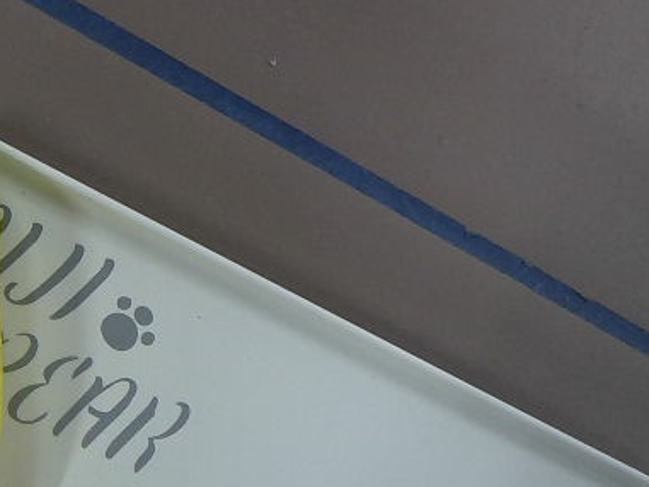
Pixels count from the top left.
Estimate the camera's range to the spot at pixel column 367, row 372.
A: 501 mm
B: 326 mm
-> B
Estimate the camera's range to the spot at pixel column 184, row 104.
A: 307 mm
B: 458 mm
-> A
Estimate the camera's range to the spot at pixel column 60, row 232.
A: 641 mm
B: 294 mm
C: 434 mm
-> B
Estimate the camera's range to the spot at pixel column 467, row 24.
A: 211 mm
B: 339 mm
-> B
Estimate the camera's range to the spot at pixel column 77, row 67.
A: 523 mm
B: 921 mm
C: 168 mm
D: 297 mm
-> D
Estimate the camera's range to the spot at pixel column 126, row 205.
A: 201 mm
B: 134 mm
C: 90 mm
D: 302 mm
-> D
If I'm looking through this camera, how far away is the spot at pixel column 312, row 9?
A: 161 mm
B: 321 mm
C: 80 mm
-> B
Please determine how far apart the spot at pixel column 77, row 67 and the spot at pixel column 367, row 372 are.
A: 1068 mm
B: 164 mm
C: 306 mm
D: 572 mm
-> B
